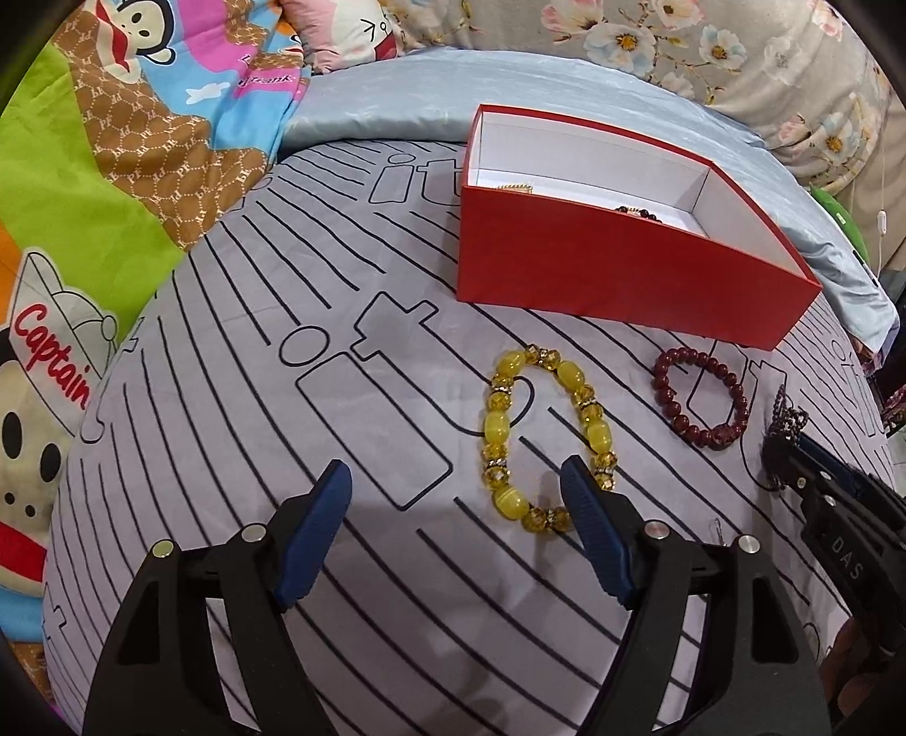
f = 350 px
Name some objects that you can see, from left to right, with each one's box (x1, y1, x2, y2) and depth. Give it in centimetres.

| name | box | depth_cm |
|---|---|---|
| red box | [457, 105, 821, 350] | 12.6 |
| gold bracelet | [482, 344, 617, 533] | 11.7 |

